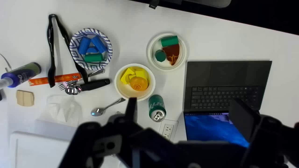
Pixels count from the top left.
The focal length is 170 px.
Prompt: Judging from the image, how far is the can at column 157, row 108 from the laptop at column 217, row 98 (cm)? Just the number.
Response: 28.9

Prompt: Checking: how far is the laptop at column 217, row 98 from my camera right now (cm)? Just the number.
Response: 73.6

Prompt: Quick check: the can at column 157, row 108 wider than 4 centimeters? Write 1 for yes and 0 for no.
Response: 1

Prompt: What's the z-distance of the patterned bowl at column 75, row 47 from the camera (cm)? Just the number.
Response: 60.7

Prompt: Checking: how far is the patterned bowl at column 75, row 47 from the spoon at column 98, row 112 (cm)? Just the number.
Response: 28.0

